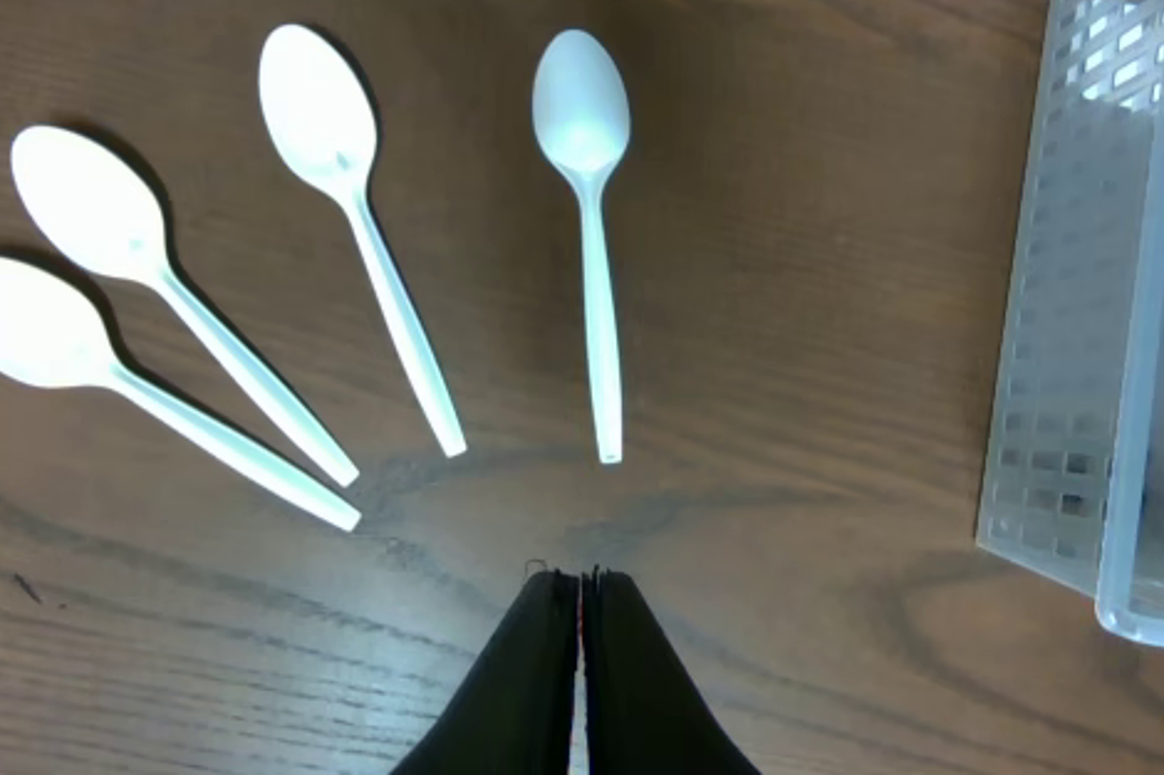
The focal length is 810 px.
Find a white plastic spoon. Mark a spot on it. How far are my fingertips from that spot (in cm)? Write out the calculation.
Where the fingertips would meet: pixel (563, 615), depth ≈ 9.5 cm
White plastic spoon: pixel (87, 196), depth ≈ 29.1 cm
Forward = object depth - fingertip depth = 29.1 - 9.5 = 19.6 cm
Right of the fingertips ≈ -17.5 cm
Down from the fingertips ≈ -8.2 cm
Distance = √(forward² + right² + down²) = √(19.6² + (-17.5)² + (-8.2)²) = 27.5 cm
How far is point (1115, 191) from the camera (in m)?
0.267
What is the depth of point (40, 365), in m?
0.285
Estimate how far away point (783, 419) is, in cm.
31.1
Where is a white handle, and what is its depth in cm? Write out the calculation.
Position in the image: (243, 454)
Opposite edges: (111, 373), (354, 523)
Apparent size = √((354 - 111)² + (523 - 373)²) = 286 px
Physical size ≈ 10.3 cm
Depth = focal length × physical size / apparent size = 810 × 10.3 / 286 = 29.2 cm
